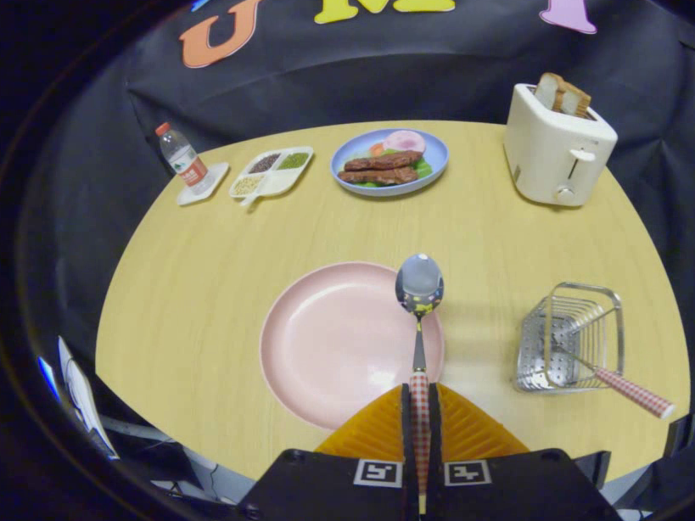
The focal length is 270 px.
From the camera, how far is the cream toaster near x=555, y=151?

Estimated at 243 millimetres.

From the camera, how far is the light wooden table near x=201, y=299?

Estimated at 393 millimetres.

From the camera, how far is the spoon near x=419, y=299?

Estimated at 182 millimetres.

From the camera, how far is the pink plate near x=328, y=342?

Estimated at 294 millimetres.

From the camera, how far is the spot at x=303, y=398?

Estimated at 255 millimetres.

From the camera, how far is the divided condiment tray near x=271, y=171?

Estimated at 498 millimetres.

